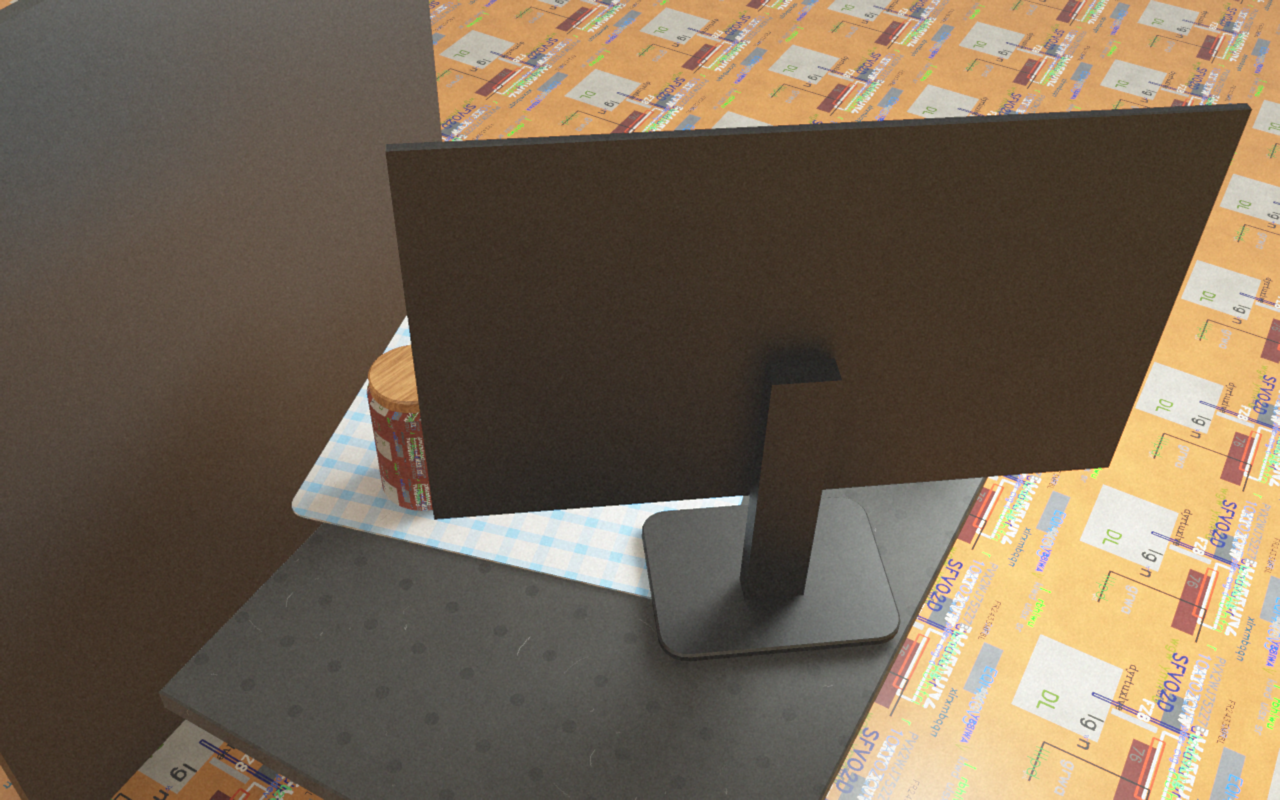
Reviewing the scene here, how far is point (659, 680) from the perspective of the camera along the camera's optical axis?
114.8 cm

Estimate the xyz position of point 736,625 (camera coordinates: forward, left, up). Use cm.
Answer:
(117.6, -8.6, -20.1)

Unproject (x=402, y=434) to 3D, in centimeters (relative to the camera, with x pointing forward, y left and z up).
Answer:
(119.6, 21.5, -3.1)

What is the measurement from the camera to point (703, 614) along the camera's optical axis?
1.184 meters

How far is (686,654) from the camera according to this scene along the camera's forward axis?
1.154m

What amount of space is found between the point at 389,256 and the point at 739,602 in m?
0.877

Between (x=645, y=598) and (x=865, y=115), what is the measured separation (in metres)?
1.990

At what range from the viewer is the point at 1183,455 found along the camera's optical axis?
2.222m

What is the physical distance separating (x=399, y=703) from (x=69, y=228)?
594 millimetres

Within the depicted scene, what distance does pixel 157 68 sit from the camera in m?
1.341

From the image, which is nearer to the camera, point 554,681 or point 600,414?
point 600,414

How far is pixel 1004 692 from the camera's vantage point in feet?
6.164

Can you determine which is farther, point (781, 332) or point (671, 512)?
point (671, 512)

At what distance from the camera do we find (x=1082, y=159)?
3.039ft

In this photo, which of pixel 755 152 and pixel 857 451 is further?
pixel 857 451

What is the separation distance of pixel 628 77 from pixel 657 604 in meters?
2.076

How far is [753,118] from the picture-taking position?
2.935 m
